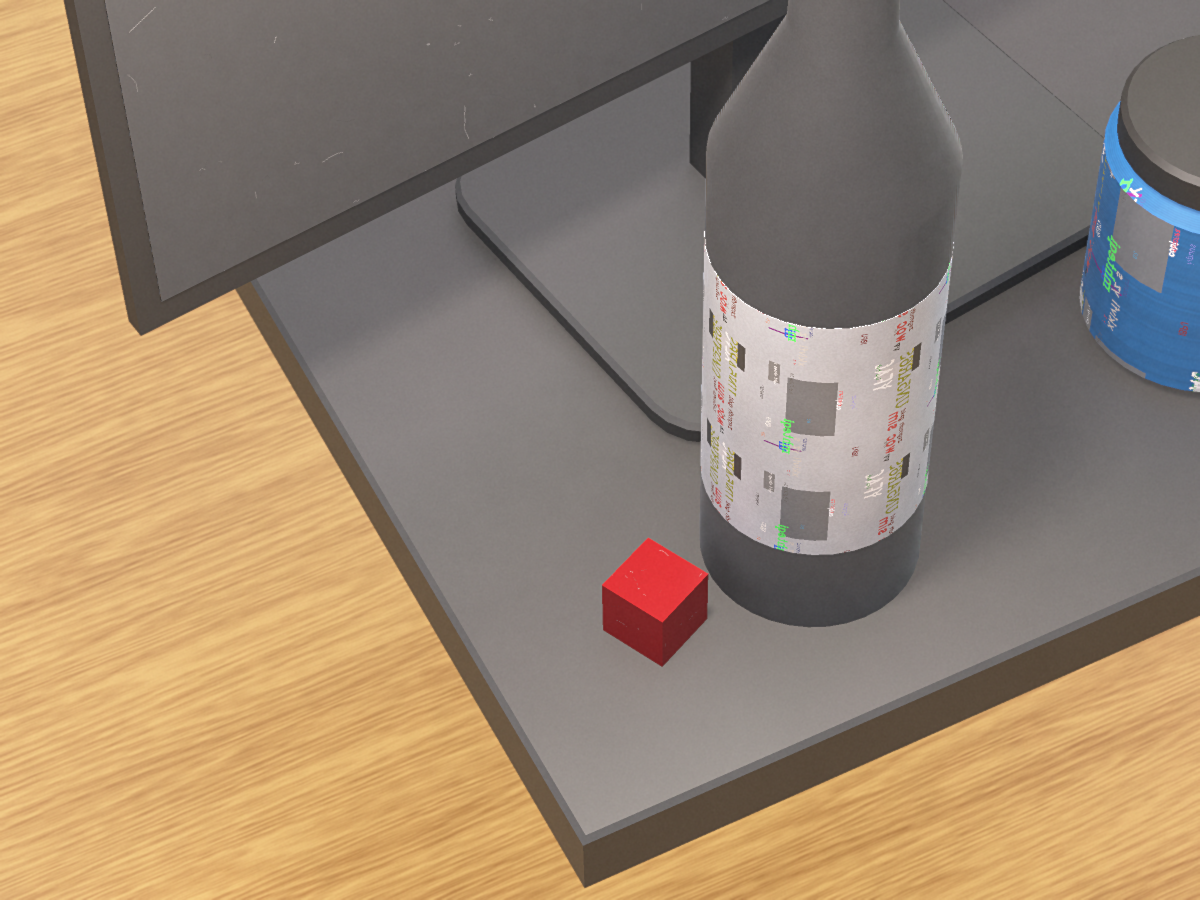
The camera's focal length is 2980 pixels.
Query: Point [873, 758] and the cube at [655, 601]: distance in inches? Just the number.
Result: 3.7
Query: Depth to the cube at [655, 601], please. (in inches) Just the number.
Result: 38.6
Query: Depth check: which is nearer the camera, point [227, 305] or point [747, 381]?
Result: point [747, 381]
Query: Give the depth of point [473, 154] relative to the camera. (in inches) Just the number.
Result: 39.2
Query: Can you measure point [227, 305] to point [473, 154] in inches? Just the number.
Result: 44.3
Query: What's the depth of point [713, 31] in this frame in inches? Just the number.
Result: 40.5
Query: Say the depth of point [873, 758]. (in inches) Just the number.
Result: 39.4
